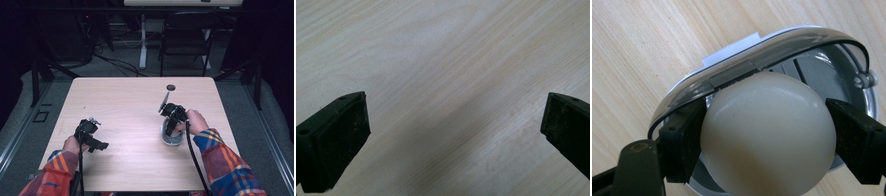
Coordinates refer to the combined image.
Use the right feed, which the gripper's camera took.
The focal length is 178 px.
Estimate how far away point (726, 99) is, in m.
0.08
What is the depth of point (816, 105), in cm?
7.6
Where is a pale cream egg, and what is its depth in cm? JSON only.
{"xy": [768, 131], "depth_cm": 7.5}
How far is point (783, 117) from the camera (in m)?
0.07
